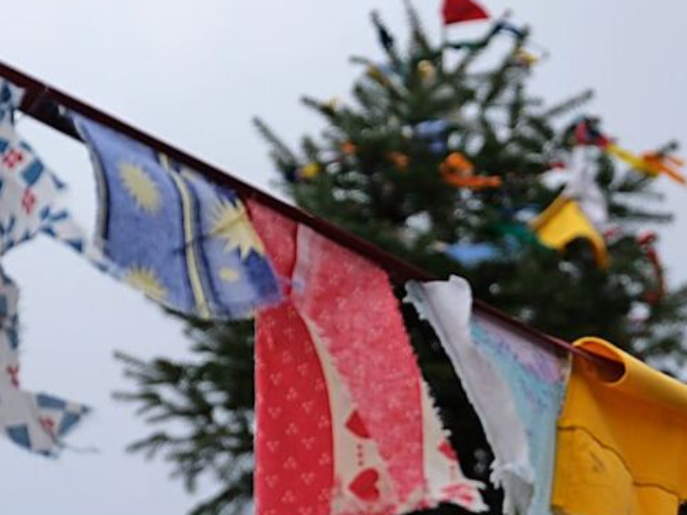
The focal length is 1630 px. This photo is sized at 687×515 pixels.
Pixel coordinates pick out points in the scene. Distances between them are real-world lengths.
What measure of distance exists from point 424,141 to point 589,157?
0.79 m

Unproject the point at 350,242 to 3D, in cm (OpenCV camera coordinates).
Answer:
(1, -3, 295)

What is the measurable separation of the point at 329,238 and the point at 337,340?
7.7 inches

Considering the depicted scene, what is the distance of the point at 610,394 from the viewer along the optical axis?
3227 mm

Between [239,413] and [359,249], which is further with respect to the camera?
[239,413]

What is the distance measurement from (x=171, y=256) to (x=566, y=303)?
4.47 meters

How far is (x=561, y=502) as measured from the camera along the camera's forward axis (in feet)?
10.2

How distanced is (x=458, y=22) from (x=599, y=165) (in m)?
1.04

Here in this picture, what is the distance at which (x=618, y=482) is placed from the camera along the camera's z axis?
3179 mm

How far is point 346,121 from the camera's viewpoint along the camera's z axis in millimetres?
7636

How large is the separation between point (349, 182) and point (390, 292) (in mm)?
4518

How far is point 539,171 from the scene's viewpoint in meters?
7.67

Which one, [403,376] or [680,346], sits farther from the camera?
[680,346]

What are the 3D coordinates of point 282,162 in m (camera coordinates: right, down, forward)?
(-0.28, -0.44, 7.72)

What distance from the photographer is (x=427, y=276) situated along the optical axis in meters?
3.06

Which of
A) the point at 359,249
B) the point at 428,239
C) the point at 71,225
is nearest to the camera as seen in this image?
the point at 71,225

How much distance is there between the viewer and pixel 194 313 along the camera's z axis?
8.94ft

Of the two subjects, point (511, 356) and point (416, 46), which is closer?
point (511, 356)

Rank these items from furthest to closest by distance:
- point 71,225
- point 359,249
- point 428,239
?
point 428,239
point 359,249
point 71,225

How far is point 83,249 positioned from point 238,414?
4970mm

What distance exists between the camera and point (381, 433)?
3.00 m

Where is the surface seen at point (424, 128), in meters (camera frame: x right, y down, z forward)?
(0.37, -0.59, 7.52)

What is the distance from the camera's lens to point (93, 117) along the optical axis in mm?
2681
